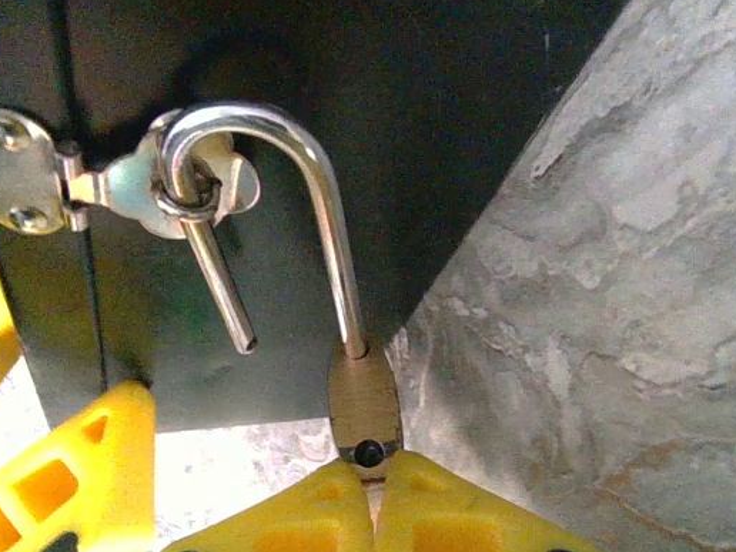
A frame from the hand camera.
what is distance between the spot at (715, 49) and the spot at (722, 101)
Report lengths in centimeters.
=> 0.6 centimeters
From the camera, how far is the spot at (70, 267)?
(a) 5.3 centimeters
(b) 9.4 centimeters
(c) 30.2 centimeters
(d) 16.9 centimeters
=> (b)
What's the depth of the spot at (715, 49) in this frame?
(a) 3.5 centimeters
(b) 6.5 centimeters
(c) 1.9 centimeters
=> (b)
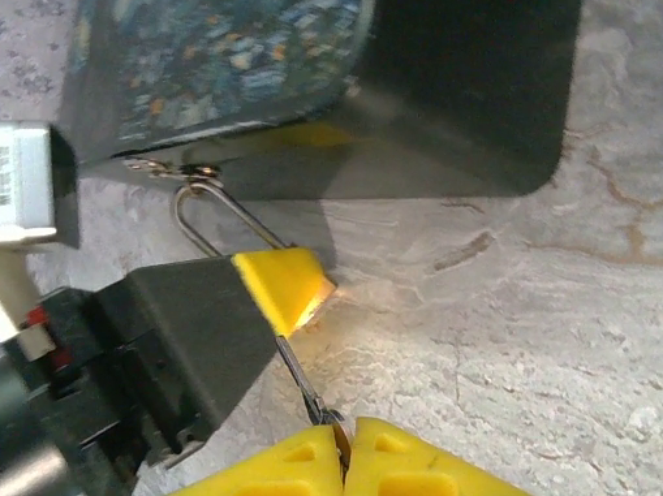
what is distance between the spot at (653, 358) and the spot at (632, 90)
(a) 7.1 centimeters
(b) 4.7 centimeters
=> (a)
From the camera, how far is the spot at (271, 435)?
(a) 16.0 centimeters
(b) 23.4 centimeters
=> (b)
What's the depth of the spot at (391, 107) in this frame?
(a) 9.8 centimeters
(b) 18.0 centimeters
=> (a)
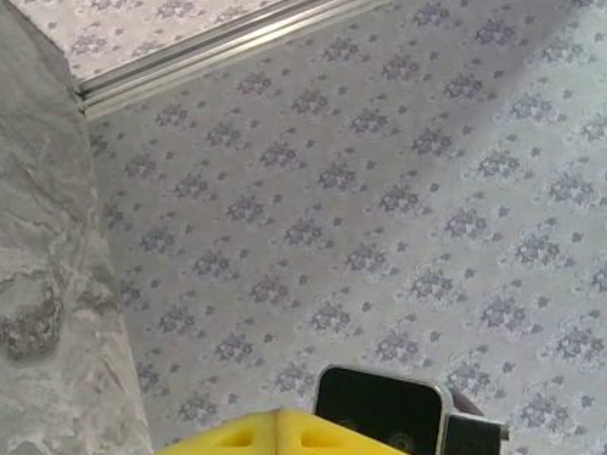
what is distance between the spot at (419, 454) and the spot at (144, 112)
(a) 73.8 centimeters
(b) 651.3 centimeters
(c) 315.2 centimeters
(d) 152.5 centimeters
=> (a)
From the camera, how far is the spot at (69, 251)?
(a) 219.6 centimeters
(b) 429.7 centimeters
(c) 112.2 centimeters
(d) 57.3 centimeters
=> (d)
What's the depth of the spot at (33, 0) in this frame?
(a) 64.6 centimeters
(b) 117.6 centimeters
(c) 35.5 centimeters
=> (a)
